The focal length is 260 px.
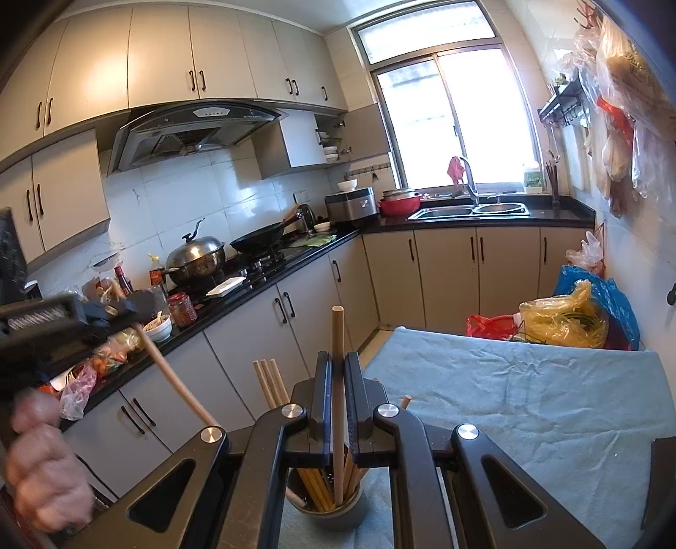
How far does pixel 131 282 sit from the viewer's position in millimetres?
1017

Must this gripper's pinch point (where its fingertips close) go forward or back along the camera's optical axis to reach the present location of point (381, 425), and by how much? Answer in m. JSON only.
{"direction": "back", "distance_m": 0.055}

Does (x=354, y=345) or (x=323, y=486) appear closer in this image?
(x=323, y=486)

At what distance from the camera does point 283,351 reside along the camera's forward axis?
117.3 centimetres

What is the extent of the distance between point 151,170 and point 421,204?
5.983ft

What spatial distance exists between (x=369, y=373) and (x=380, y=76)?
7.415ft

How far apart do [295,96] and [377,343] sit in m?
1.78

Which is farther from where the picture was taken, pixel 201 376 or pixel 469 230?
pixel 469 230

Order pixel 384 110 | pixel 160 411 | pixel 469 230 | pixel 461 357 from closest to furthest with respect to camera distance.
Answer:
pixel 461 357 → pixel 160 411 → pixel 469 230 → pixel 384 110

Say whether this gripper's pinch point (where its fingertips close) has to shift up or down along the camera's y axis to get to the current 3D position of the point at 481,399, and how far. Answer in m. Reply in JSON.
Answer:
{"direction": "down", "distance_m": 0.146}

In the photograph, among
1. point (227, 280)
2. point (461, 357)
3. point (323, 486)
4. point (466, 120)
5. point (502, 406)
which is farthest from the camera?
point (466, 120)

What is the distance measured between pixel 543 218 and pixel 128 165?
2095 mm

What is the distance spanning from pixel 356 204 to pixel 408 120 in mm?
968

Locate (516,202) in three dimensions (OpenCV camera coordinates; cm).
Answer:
(125.0, -61.0, 136.8)

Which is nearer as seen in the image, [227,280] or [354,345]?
[227,280]

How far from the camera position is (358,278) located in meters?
1.64

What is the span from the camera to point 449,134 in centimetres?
155.0

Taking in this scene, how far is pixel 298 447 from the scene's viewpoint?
6.8 centimetres

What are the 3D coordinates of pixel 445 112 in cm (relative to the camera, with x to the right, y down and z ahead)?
(84.6, -135.6, 147.9)

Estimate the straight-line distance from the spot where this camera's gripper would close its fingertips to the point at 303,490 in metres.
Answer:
0.23

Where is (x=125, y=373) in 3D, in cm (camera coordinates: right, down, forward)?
(-66.4, 26.1, 60.2)

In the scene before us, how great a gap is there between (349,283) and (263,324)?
2.167 ft

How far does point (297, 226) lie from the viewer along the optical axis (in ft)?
6.17

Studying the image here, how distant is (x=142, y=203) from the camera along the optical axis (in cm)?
102.4

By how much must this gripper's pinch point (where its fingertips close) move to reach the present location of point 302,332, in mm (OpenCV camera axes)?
(-153, 167, 1139)

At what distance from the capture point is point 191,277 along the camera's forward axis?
99.6 centimetres

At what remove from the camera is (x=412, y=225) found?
1.42 m
